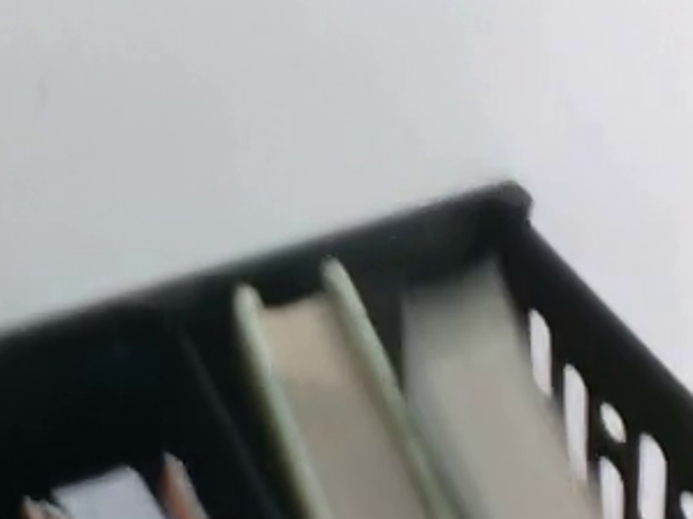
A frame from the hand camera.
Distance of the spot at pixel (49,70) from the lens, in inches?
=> 11.6 inches
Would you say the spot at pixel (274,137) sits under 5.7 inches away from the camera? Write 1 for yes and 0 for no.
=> 0
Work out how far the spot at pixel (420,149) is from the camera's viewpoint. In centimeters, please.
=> 35.9 centimeters
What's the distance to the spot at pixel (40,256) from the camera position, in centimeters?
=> 31.9 centimeters
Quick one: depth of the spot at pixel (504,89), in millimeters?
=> 360 millimeters
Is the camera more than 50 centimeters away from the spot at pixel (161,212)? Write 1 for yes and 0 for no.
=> 0
